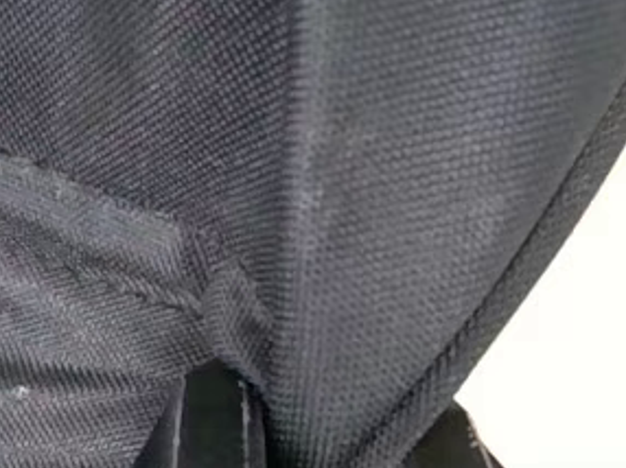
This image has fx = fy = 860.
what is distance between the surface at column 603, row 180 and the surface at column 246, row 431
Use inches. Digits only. 1.6
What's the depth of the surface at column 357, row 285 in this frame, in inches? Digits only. 2.9
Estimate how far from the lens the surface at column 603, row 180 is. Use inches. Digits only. 3.2
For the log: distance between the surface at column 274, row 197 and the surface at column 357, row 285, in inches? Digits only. 0.5
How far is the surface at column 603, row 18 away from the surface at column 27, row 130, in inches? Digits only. 2.2
